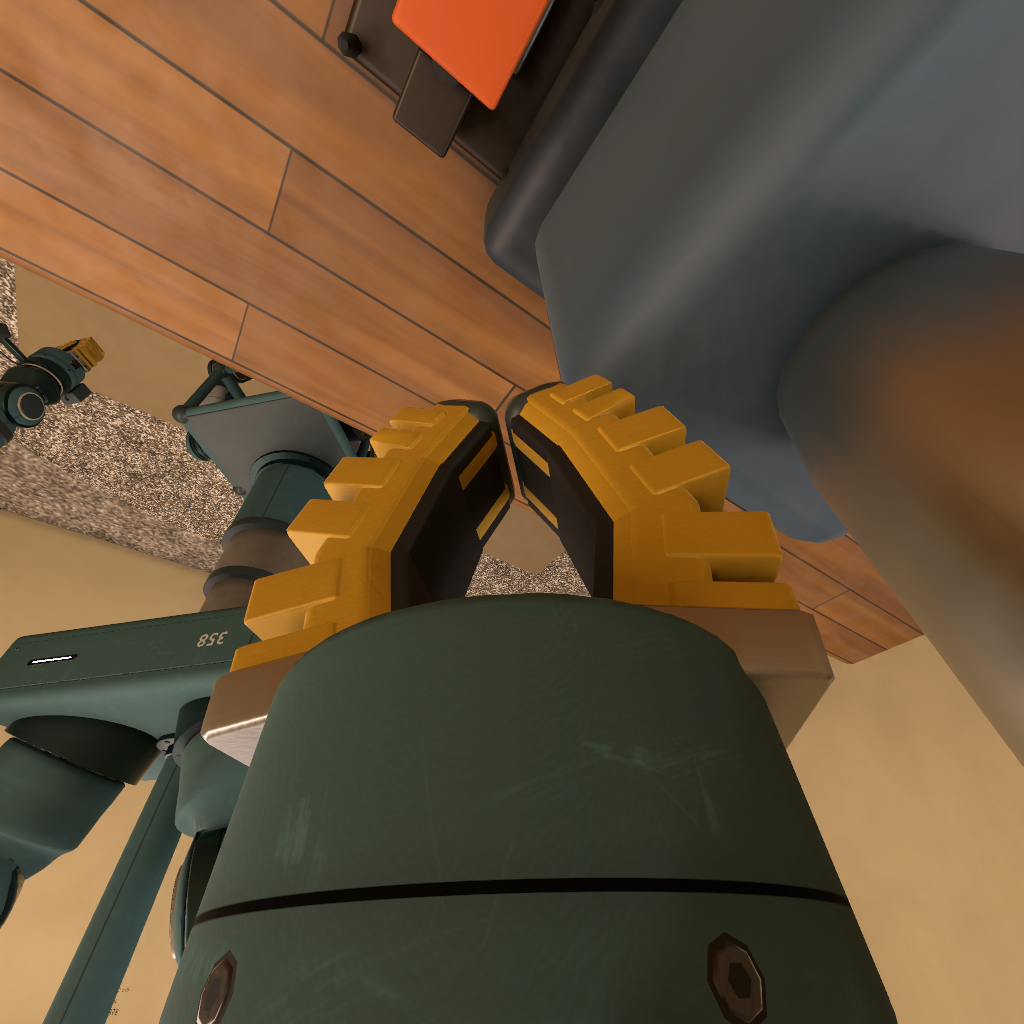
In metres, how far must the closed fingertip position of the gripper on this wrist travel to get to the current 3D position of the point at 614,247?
0.084

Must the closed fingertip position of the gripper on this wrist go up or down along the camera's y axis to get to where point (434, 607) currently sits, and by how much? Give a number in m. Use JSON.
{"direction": "down", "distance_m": 0.022}

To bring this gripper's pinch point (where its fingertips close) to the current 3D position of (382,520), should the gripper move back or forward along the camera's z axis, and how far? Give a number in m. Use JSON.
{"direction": "back", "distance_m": 0.032}

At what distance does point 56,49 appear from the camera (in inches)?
10.64

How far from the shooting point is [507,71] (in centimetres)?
19.0

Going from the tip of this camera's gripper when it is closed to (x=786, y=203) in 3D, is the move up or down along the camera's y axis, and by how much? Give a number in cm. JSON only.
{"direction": "up", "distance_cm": 6.2}

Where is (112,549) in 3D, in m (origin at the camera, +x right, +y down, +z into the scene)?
(-1.562, 0.147, 1.802)

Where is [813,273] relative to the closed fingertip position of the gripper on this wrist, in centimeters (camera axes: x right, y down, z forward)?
(8.0, -5.1, 0.5)

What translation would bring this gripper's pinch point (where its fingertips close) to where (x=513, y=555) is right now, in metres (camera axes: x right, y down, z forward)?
(0.007, 0.194, 1.813)

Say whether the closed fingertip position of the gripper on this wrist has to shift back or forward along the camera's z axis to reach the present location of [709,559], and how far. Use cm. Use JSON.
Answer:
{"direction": "back", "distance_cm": 5.1}

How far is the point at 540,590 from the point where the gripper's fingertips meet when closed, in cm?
203.8

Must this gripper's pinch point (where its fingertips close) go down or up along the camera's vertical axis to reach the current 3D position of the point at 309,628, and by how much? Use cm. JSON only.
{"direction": "down", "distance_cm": 3.0}

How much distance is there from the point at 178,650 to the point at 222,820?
19.1 cm

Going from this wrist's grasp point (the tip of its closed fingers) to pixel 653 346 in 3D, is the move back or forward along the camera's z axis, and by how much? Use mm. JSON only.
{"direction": "forward", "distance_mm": 18}

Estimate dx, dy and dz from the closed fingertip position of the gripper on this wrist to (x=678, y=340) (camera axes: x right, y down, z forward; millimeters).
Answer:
(49, -38, 17)

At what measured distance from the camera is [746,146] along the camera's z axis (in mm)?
110

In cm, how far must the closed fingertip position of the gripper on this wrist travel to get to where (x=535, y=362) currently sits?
32.3

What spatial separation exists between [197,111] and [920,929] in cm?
237.1

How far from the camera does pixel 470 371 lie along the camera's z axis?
16.53 inches

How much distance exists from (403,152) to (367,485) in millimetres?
321
